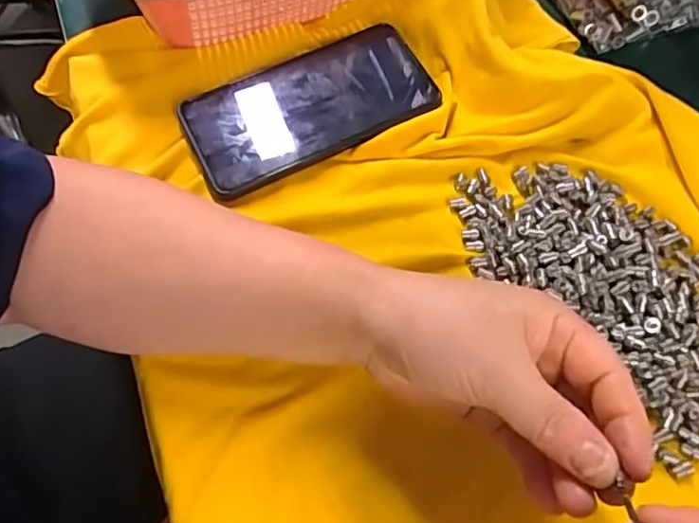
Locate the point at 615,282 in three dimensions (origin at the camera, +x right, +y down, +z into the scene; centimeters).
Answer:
(14.6, 1.1, 32.1)

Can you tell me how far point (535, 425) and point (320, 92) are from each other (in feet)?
0.796

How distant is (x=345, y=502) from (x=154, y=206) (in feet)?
0.552

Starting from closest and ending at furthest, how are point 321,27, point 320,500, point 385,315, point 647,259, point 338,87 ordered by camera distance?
point 385,315
point 320,500
point 647,259
point 338,87
point 321,27

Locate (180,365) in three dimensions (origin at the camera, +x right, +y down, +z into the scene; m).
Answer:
(-0.090, 0.055, 0.294)

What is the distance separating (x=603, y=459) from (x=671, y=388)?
0.399 feet

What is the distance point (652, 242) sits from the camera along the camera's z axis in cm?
34.3

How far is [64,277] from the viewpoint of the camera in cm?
25.3

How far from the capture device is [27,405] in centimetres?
43.4

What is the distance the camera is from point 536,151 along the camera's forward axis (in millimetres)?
372

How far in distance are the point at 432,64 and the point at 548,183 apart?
113 millimetres

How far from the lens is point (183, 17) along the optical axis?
0.340 metres

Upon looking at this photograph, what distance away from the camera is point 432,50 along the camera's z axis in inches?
15.07

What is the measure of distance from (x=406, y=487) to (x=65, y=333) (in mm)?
184

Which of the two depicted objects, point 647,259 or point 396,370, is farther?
point 647,259

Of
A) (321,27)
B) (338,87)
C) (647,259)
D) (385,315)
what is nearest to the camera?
(385,315)

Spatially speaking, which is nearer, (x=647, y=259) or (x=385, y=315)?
(x=385, y=315)

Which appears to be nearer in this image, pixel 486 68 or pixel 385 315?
pixel 385 315

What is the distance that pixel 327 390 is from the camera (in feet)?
0.952

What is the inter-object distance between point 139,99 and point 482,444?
29.8cm

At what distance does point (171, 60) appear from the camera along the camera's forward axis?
0.374 m

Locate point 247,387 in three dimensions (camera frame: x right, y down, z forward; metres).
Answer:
(-0.054, 0.065, 0.289)

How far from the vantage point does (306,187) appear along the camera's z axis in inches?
13.68
